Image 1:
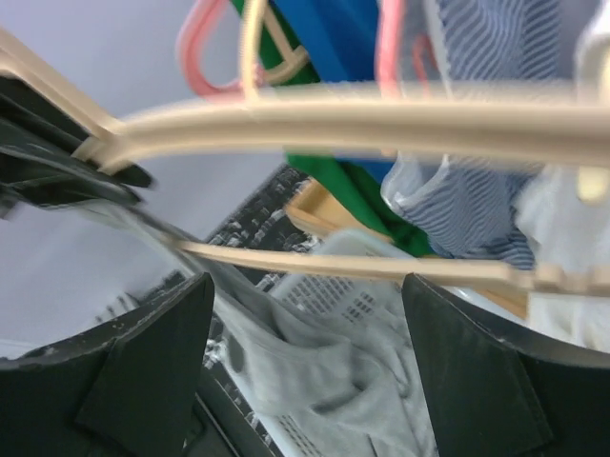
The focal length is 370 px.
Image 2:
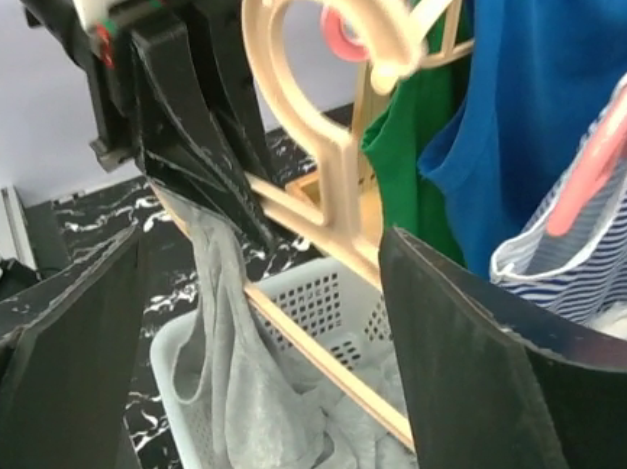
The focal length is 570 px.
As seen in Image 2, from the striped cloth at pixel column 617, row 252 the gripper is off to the left.
